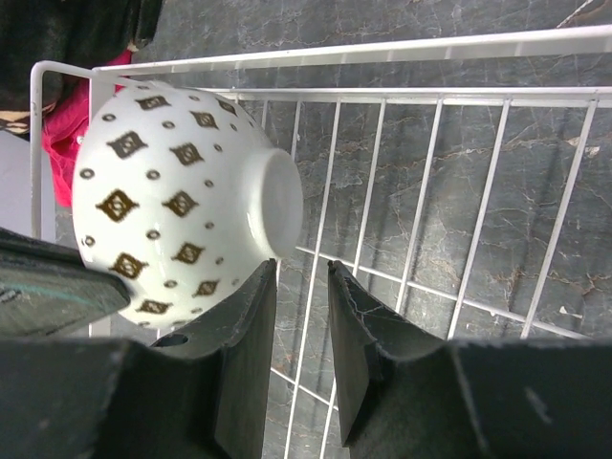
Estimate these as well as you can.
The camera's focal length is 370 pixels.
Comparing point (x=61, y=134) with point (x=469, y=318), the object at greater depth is point (x=61, y=134).
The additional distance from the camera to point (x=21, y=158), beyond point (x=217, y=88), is 10.7 inches.
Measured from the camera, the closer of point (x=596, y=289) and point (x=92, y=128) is point (x=92, y=128).
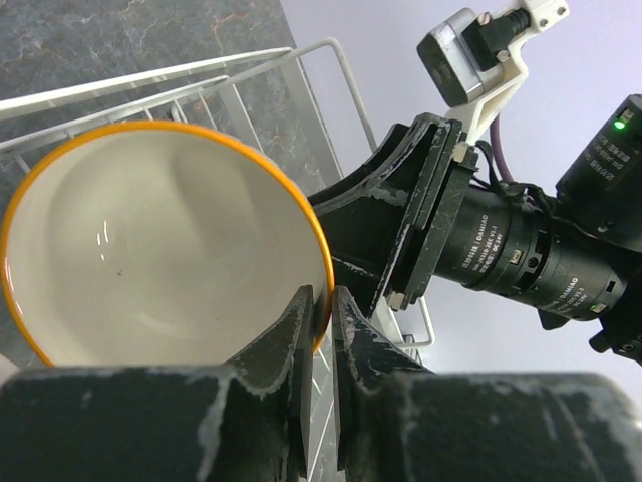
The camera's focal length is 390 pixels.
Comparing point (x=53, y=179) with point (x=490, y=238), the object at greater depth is point (x=490, y=238).
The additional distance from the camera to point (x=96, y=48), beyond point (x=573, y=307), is 1.6 inches.
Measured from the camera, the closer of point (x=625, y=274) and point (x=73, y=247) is point (x=73, y=247).
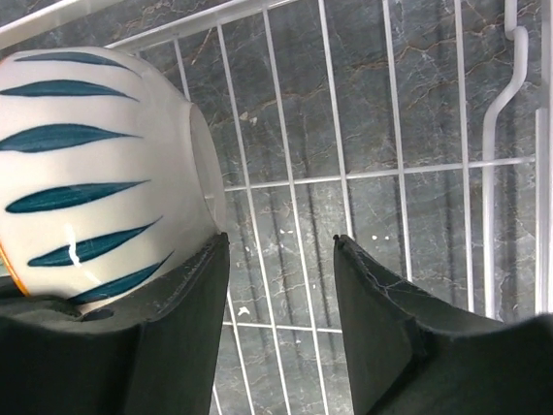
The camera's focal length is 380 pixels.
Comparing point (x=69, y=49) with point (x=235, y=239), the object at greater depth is point (x=235, y=239).
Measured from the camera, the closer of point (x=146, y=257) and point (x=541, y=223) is point (x=146, y=257).
